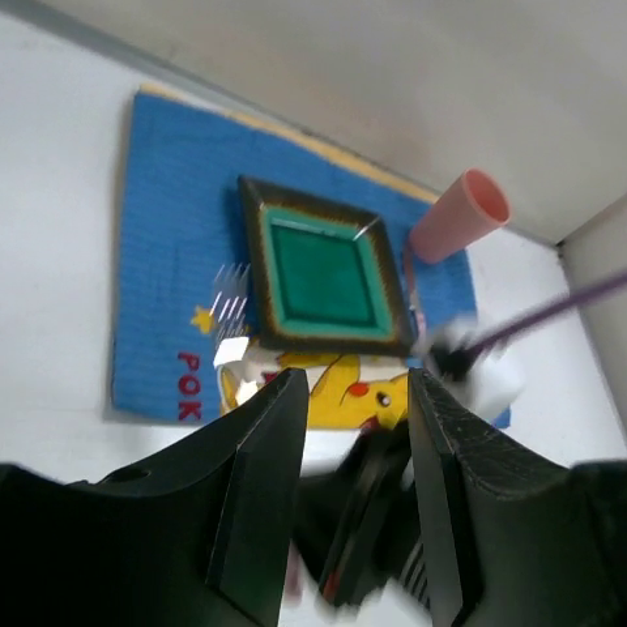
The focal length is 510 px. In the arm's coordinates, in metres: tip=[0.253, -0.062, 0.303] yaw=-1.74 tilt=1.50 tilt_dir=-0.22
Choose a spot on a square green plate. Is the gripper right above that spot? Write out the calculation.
Square green plate: at (328, 297)
Spot straight below the gripper: (113, 544)
Error right in the image ≈ 0.153 m
Error up in the image ≈ 0.273 m
Image right, in the arm's axes = (cos(yaw), sin(yaw)) = (cos(-1.74), sin(-1.74)) = (-0.168, -0.986)
Image up, in the arm's axes = (-sin(yaw), cos(yaw)) = (0.986, -0.168)
Move = error right × image right + error up × image up = 0.153 × (-0.168, -0.986) + 0.273 × (0.986, -0.168) = (0.243, -0.197) m
Goal = tip + move = (0.253, -0.062) + (0.243, -0.197) = (0.496, -0.259) m
Distance to move = √(0.243² + (-0.197)²) = 0.313 m
Lined up (within 0.02 m)? 0.313 ≥ 0.02, so no
